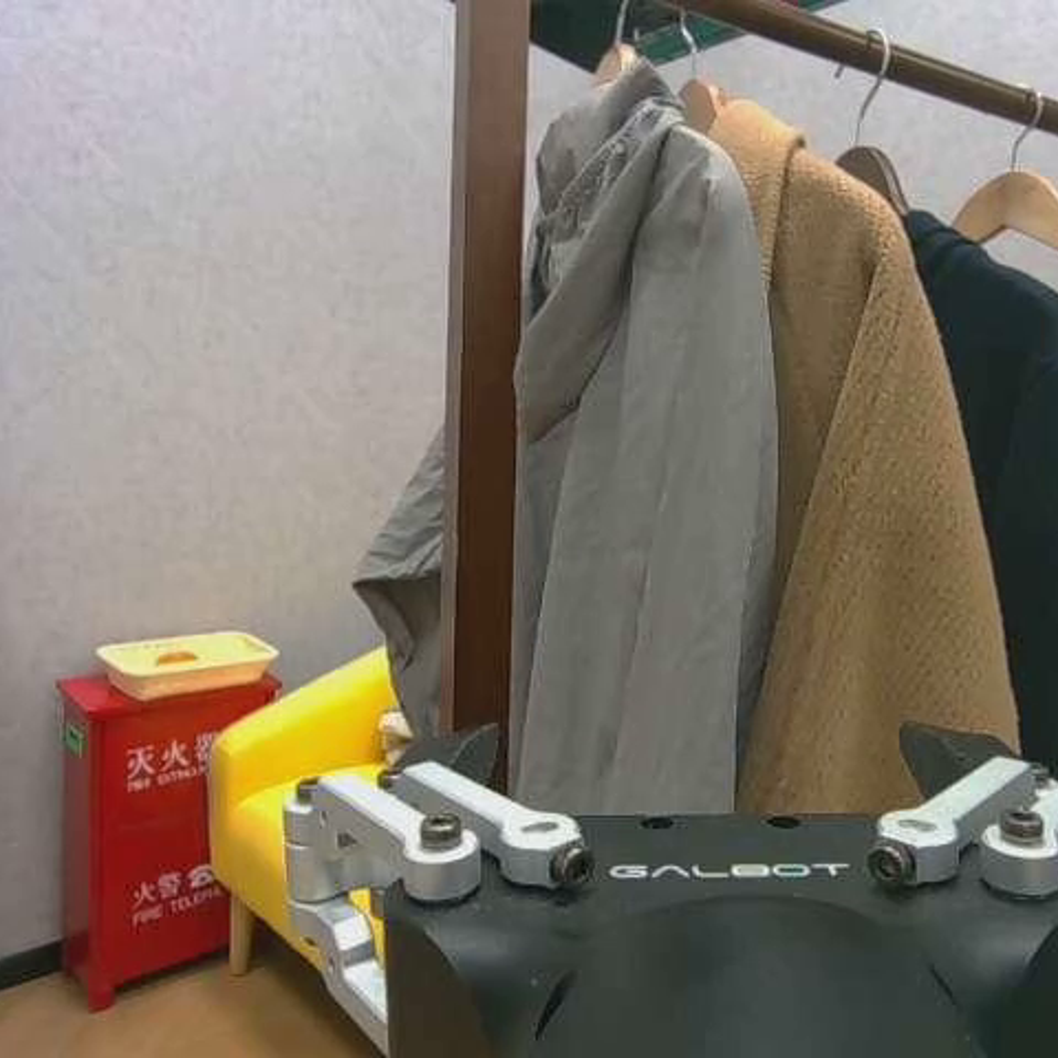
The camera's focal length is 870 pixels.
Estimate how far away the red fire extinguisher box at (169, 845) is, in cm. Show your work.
Actual span ~ 54.2 cm
Edges: (169, 699), (169, 966)
Span in pixels = 966 - 699 = 267 px
Distance = focal length * actual span / span in pixels = 870 * 54.2 / 267 = 176.6 cm
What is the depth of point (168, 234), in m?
1.753
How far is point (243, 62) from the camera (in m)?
1.826
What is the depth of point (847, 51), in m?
0.629
